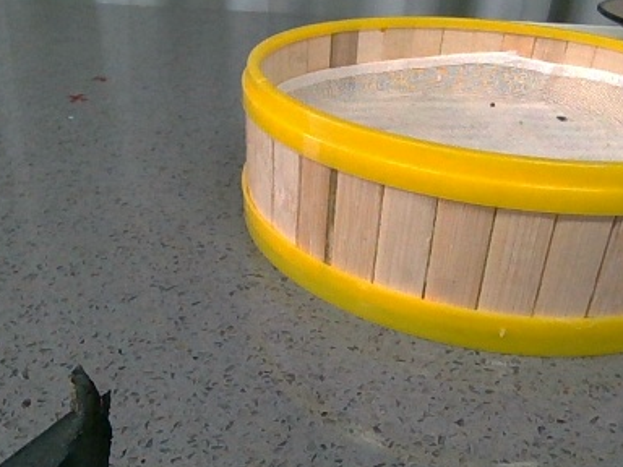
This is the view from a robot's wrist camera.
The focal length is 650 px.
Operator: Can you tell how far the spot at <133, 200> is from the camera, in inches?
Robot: 12.1 in
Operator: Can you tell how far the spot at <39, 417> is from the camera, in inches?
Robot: 7.0 in
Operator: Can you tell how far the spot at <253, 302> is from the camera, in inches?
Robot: 9.2 in
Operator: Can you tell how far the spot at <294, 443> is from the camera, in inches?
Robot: 6.9 in
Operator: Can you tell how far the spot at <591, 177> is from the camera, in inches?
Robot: 7.2 in
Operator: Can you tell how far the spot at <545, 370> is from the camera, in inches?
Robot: 8.2 in
